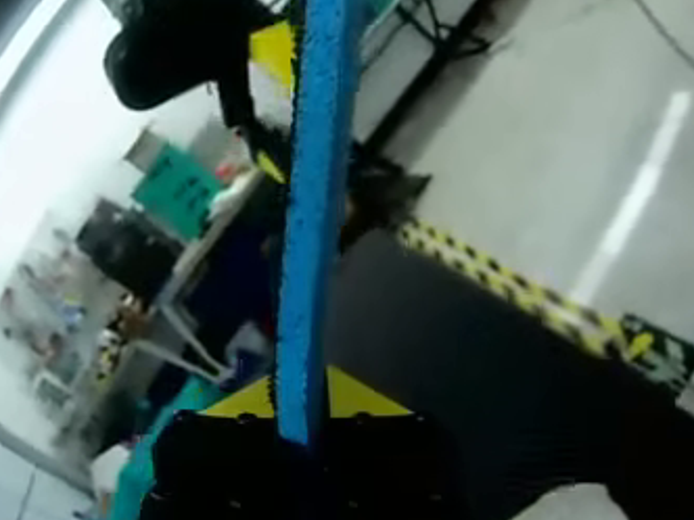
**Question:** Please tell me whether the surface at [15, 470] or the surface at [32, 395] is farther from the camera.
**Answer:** surface at [32, 395]

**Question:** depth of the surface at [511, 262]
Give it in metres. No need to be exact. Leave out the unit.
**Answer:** 1.6

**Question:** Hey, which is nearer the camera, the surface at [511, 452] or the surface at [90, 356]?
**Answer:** surface at [511, 452]

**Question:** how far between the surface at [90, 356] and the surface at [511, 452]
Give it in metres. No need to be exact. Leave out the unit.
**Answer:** 3.4

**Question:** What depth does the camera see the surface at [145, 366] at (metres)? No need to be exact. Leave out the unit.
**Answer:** 2.9

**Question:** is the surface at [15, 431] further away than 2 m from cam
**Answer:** yes

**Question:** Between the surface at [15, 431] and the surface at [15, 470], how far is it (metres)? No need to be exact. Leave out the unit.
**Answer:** 0.3

